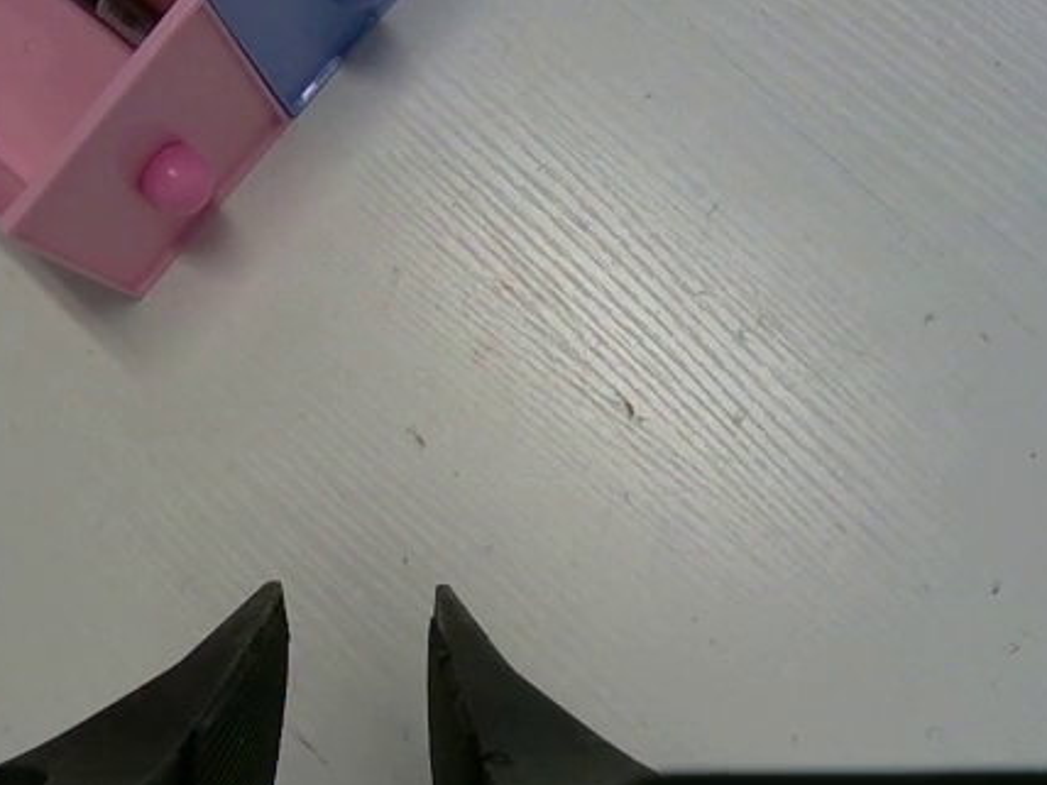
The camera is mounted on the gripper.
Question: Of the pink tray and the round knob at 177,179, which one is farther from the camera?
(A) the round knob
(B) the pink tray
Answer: B

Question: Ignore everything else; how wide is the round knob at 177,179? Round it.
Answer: 2 centimetres

